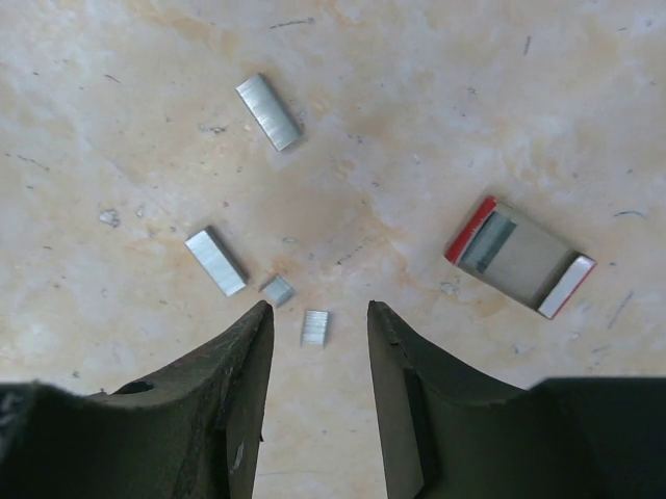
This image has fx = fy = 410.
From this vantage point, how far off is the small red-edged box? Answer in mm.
204 mm

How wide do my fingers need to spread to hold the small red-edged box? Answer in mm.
38 mm

